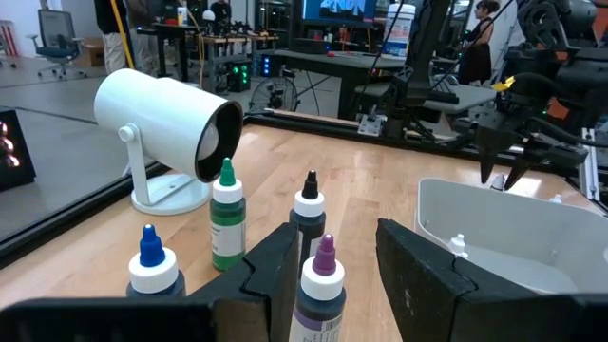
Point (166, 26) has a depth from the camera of 294 centimeters.
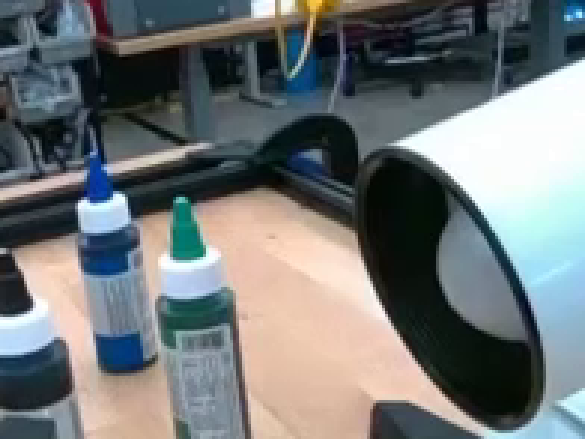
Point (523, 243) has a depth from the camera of 31 centimeters.
